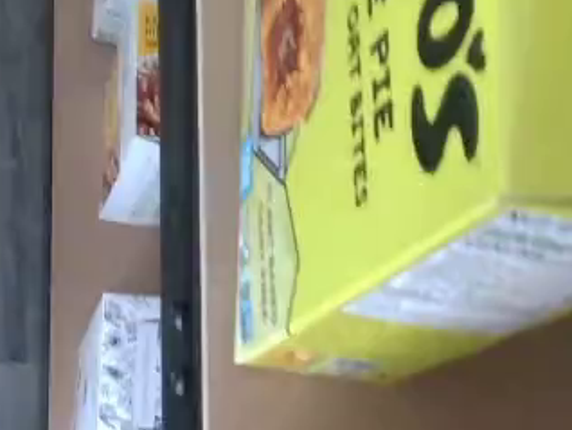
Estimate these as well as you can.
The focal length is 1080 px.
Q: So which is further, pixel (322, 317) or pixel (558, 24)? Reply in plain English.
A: Pixel (322, 317) is farther.
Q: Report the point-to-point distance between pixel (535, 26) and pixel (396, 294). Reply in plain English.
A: My estimate is 0.067 m.
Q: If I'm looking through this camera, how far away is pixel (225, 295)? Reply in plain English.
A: 0.316 m or so.
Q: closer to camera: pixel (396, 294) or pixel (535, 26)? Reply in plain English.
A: Looks like pixel (535, 26).
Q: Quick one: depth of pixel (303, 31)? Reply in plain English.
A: Approximately 0.278 m.
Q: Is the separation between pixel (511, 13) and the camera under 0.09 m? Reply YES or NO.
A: NO
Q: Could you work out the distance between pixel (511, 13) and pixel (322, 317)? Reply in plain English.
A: About 0.091 m.
